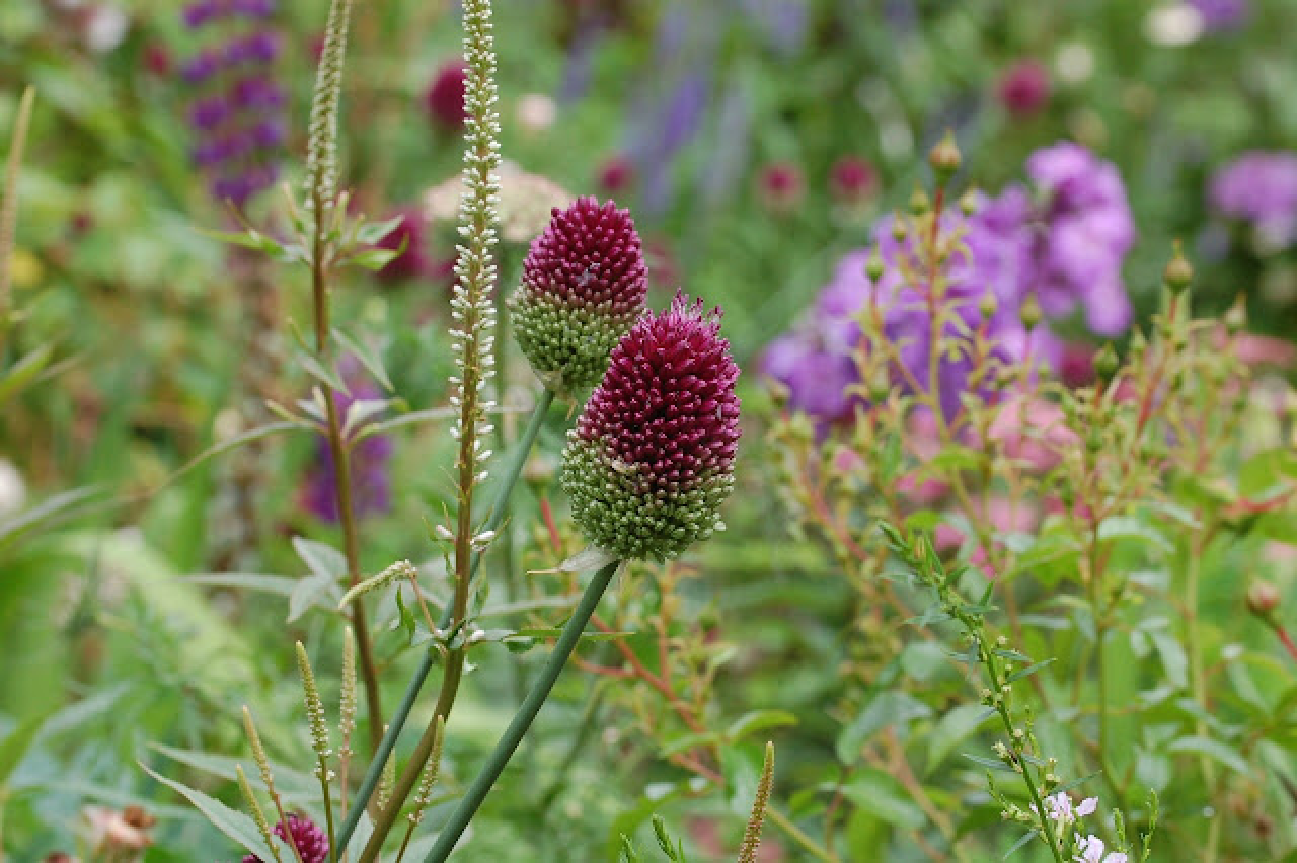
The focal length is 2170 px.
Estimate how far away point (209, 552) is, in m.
0.798
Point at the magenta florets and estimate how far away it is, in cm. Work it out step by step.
Pixel: (657, 438)
Edge pixels: (625, 558), (694, 302)
Span in pixels = √((694 - 625)² + (558 - 302)²) = 265 px
Actual span ≈ 4.0 cm
Distance = focal length × actual span / span in pixels = 2170 × 4.0 / 265 = 32.8 cm
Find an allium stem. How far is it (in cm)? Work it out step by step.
Pixel: (424, 669)
Edge pixels: (363, 855), (546, 389)
Span in pixels = √((546 - 363)² + (855 - 389)²) = 501 px
Actual span ≈ 7.9 cm
Distance = focal length × actual span / span in pixels = 2170 × 7.9 / 501 = 34.2 cm
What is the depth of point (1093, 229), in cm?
70.7
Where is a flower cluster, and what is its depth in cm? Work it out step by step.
Pixel: (977, 286)
Edge pixels: (779, 379), (1127, 209)
Span in pixels = √((1127 - 779)² + (379 - 209)²) = 387 px
Actual span ≈ 12.4 cm
Distance = focal length × actual span / span in pixels = 2170 × 12.4 / 387 = 69.5 cm
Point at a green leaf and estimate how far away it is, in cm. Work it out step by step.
Pixel: (223, 817)
Edge pixels: (140, 764), (290, 857)
Span in pixels = √((290 - 140)² + (857 - 764)²) = 176 px
Actual span ≈ 2.7 cm
Distance = focal length × actual span / span in pixels = 2170 × 2.7 / 176 = 33.3 cm
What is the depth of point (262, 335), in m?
0.795
